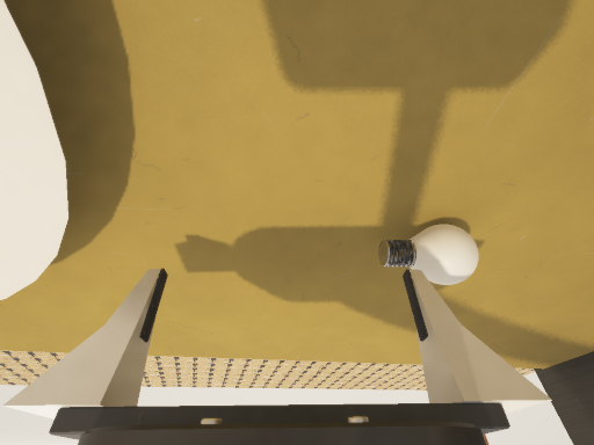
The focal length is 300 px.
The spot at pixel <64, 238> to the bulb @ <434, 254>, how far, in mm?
159 millimetres or so.
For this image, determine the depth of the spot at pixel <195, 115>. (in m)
The depth is 0.093 metres.
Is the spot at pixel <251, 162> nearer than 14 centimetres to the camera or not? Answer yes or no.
Yes.
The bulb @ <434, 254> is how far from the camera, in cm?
About 12.2 centimetres.
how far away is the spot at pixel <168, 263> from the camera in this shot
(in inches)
That's 6.0 inches.
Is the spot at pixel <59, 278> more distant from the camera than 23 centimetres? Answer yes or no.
No.
